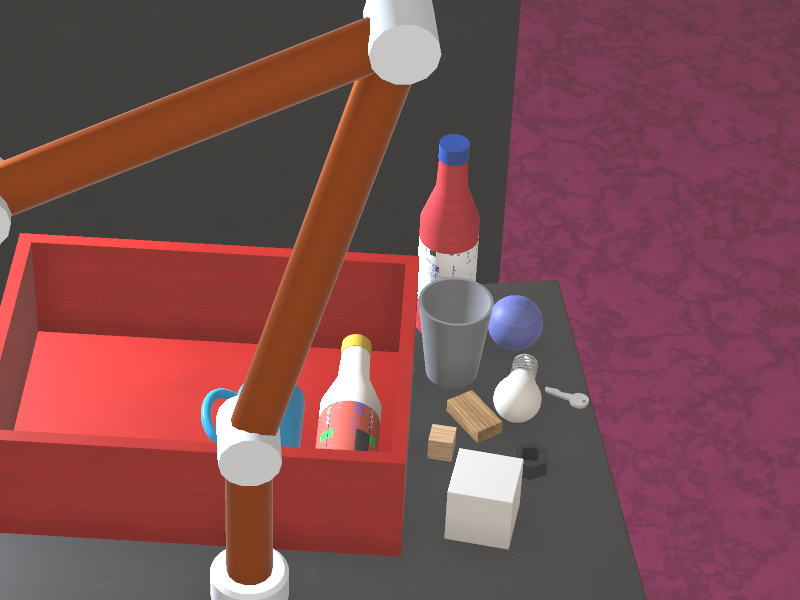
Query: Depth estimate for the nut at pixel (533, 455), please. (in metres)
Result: 2.41 m
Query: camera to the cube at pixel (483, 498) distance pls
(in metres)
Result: 2.28 m
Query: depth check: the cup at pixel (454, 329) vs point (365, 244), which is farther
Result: point (365, 244)
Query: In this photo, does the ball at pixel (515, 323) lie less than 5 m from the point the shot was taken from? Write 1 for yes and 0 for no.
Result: 1
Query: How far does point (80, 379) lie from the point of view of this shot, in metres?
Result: 2.48 m
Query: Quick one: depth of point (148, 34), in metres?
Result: 2.78 m
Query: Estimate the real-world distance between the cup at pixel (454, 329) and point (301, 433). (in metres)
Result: 0.19 m
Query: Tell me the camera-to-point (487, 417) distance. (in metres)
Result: 2.44 m
